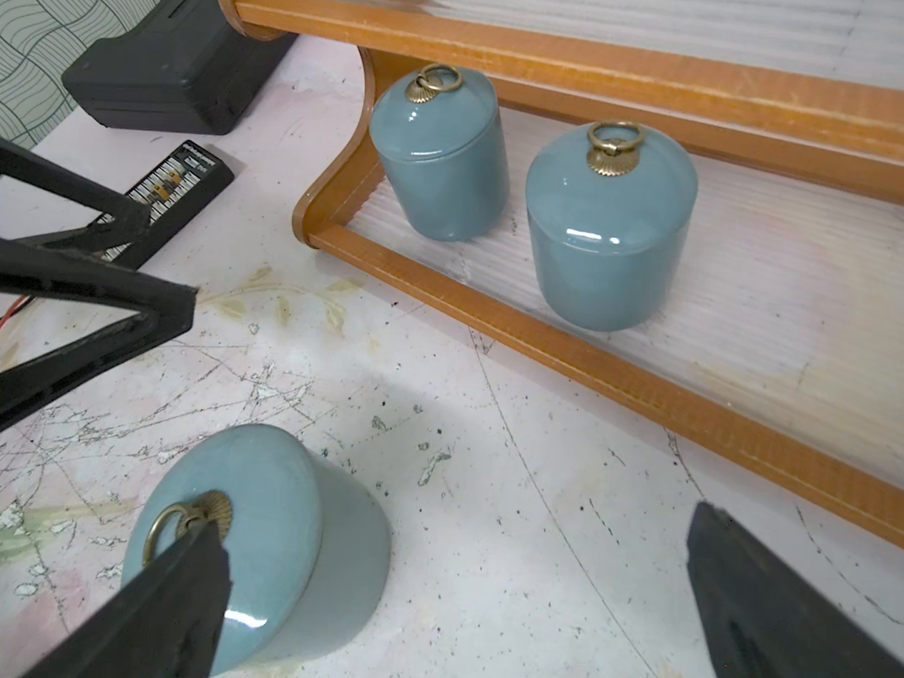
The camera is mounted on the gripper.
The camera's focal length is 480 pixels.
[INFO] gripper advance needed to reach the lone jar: 5.0cm.
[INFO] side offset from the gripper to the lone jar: 7.1cm left.
